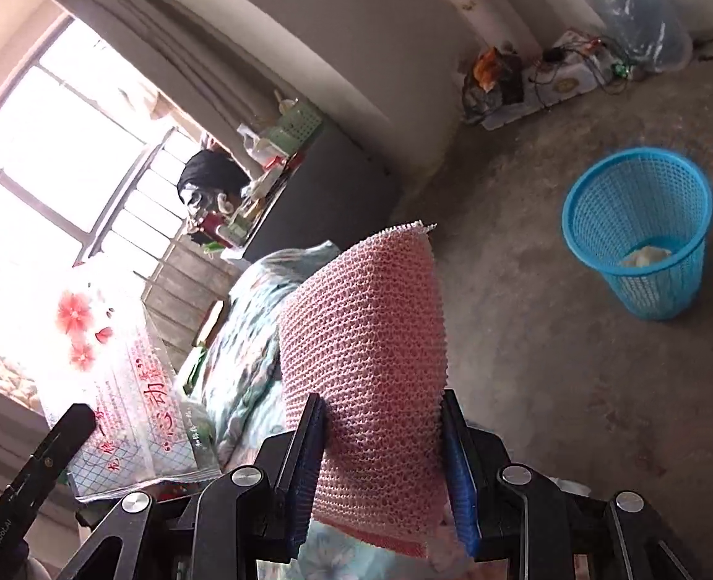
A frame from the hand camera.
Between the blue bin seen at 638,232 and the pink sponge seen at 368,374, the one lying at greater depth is the blue bin.
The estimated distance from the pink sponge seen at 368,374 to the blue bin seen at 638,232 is 0.725 m.
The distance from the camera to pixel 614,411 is 0.510 m.
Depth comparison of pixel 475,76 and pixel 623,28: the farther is pixel 475,76.
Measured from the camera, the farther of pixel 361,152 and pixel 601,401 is pixel 361,152.
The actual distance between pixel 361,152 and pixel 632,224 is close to 1.027 m.
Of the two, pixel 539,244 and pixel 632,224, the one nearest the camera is pixel 632,224.
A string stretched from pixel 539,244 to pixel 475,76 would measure 0.674 m.
